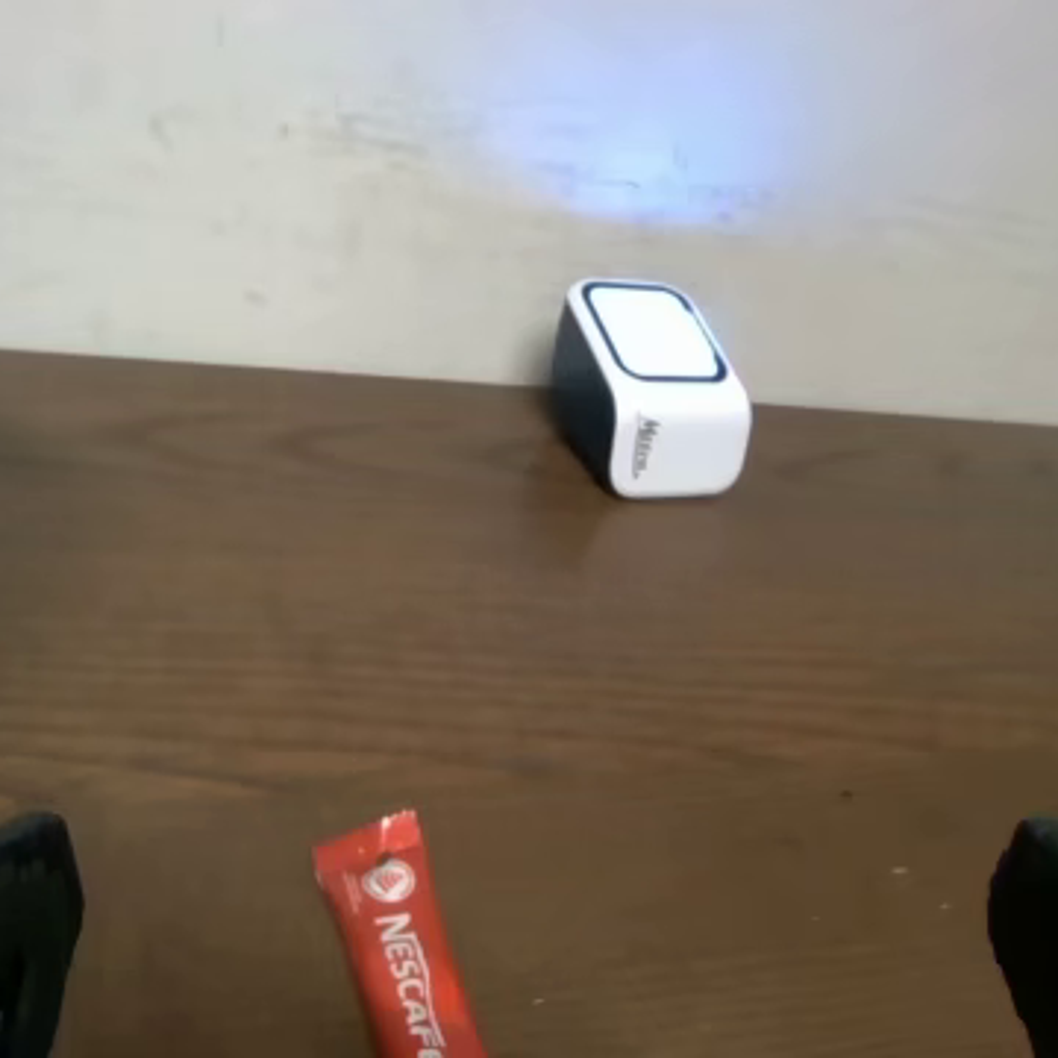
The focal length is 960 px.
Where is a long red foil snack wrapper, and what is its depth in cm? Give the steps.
Location: (368, 865)
Opposite edges: (350, 960), (440, 934)
Apparent size = √((440 - 350)² + (960 - 934)²) = 94 px
Actual size ≈ 2.6 cm
Distance = focal length × actual size / apparent size = 960 × 2.6 / 94 = 26.6 cm
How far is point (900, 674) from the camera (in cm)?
43.9
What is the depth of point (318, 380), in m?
0.60
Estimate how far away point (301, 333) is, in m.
0.59
